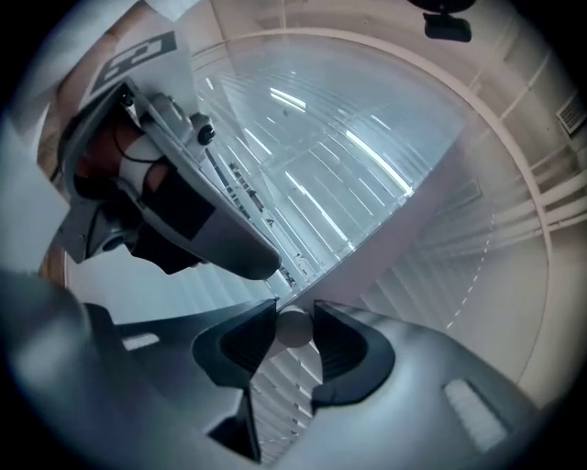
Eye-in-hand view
Input: Give me the range from the camera to the wand @ (x=294, y=328).
Output: 9.4cm
Input: How far does the spot at (x=382, y=230) lie from the point of view of this shot?
Output: 12.1cm
Input: Say the depth of the spot at (x=280, y=331).
Output: 9.3cm
Input: Estimate how far from the lens the spot at (x=358, y=288) is.
Output: 12.3cm
Input: Out of the spot at (x=418, y=203) and the spot at (x=319, y=307), which is closer in?
Output: The spot at (x=319, y=307)
Input: How far away does the spot at (x=362, y=163) sit from the point where this was shot?
Output: 19.3cm
Input: Camera distance of the spot at (x=257, y=307)?
Output: 7.8cm
